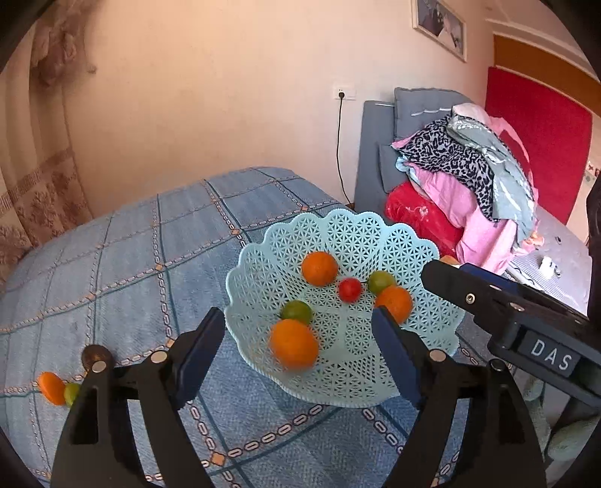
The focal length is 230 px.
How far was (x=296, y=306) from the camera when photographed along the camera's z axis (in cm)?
20.1

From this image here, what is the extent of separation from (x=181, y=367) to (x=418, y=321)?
0.688ft

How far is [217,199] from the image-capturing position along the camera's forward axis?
1.382ft

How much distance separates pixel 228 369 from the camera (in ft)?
0.61

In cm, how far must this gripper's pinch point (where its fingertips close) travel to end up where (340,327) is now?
10.1

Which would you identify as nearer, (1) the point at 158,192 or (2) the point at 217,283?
(2) the point at 217,283

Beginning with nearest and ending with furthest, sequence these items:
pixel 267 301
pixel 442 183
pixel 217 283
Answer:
1. pixel 267 301
2. pixel 217 283
3. pixel 442 183

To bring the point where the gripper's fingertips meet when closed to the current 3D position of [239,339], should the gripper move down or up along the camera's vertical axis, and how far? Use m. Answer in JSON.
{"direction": "down", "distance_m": 0.028}

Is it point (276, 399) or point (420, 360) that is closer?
point (420, 360)

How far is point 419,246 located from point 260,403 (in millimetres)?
230

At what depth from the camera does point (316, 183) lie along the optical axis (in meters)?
1.49

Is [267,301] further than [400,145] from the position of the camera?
No

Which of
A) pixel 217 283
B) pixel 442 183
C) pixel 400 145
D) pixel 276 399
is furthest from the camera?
pixel 400 145

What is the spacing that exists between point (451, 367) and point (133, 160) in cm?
124.0

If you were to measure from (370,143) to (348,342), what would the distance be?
4.856ft

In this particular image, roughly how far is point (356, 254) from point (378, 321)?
0.581 feet

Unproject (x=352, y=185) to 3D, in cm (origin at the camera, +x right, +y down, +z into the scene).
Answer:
(40.3, -46.3, 164.0)

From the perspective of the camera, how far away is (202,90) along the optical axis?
0.83 metres

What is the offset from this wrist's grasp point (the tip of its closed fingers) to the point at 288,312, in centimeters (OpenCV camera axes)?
(-0.8, 2.2, 6.8)

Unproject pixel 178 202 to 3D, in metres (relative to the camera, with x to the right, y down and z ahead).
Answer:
(-0.248, -0.094, 0.429)

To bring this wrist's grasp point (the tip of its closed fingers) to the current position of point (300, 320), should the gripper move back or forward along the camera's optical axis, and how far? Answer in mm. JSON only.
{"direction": "forward", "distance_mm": 64}

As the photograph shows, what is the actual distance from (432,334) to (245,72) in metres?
1.23

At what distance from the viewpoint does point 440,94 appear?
123.3 cm

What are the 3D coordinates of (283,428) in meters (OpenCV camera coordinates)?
(-0.012, 0.147, 0.146)

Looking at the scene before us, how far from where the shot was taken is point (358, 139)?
1426mm

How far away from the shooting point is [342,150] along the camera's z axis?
142.7 cm

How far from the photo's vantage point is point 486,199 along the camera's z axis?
0.81 metres
